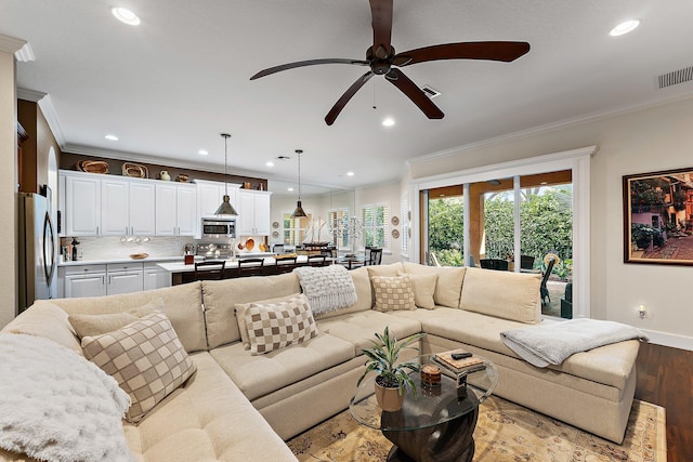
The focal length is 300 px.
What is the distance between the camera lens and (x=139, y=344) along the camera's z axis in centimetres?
153

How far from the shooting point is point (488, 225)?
494 centimetres

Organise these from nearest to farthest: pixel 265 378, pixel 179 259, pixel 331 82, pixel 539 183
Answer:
pixel 265 378 → pixel 331 82 → pixel 539 183 → pixel 179 259

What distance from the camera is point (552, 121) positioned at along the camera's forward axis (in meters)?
4.00

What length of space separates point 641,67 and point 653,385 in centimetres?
275

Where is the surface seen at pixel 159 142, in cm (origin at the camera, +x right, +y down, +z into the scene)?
(-293, -139, 476)

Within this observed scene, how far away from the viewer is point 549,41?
2.30 m

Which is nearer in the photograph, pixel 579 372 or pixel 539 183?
pixel 579 372

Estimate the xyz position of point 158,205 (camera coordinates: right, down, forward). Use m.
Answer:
(-3.50, -0.48, 5.65)

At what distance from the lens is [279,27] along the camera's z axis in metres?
2.15

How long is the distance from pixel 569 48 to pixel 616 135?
204 centimetres

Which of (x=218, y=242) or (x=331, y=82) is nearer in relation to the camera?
(x=331, y=82)

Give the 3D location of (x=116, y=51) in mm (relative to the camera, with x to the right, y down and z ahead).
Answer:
(-1827, -1427, 2408)

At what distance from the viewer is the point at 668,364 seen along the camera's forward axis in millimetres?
2932

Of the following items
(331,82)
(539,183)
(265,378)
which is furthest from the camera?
(539,183)

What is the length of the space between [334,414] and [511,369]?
138 centimetres

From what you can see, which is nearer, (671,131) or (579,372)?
(579,372)

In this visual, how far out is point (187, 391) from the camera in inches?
63.6

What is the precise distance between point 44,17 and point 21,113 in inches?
66.5

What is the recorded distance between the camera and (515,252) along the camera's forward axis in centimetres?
458

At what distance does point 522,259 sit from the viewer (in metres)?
4.54

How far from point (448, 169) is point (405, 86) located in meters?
3.48

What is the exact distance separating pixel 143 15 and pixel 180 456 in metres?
2.55
